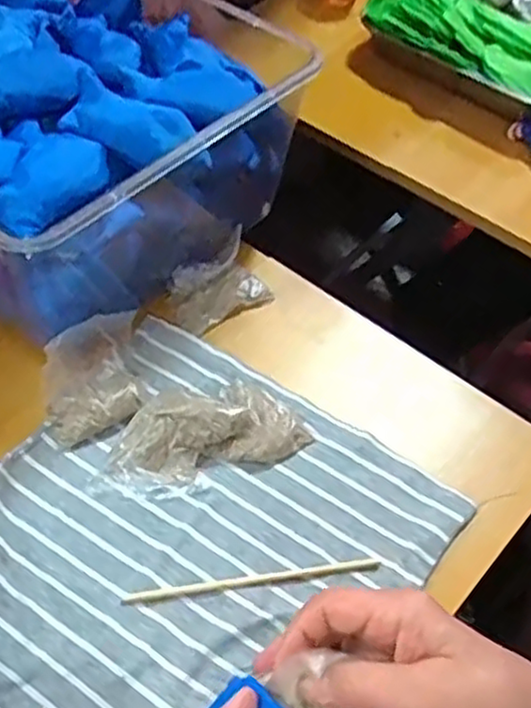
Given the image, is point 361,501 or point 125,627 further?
point 361,501

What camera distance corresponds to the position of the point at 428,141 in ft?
2.819

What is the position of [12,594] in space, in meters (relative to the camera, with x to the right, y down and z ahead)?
(-0.158, 0.150, 0.416)

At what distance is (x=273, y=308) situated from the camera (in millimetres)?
605

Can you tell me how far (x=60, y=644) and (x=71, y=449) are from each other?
14.2 cm

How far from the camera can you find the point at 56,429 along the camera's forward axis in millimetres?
497

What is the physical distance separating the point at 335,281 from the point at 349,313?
928mm

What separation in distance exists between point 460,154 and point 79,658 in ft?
2.240

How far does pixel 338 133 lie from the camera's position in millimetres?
840

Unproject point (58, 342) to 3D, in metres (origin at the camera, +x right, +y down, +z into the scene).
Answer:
(-0.142, -0.005, 0.492)

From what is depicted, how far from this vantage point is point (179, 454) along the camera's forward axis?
0.491m

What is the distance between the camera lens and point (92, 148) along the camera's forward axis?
0.505 meters

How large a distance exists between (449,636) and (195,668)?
0.541 feet

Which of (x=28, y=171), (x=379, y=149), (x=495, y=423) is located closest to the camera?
(x=28, y=171)

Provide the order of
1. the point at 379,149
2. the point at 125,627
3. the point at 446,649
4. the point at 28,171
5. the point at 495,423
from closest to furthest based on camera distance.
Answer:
the point at 446,649
the point at 125,627
the point at 28,171
the point at 495,423
the point at 379,149

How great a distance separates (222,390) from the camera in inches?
20.86

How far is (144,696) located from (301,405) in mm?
239

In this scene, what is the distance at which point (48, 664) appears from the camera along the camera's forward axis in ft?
1.281

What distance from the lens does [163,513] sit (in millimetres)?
465

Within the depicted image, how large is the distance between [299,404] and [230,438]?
0.211 ft

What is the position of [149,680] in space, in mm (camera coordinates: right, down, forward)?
(-68, 193, 390)

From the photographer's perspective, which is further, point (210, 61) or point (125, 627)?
point (210, 61)

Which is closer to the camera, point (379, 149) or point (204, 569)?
point (204, 569)
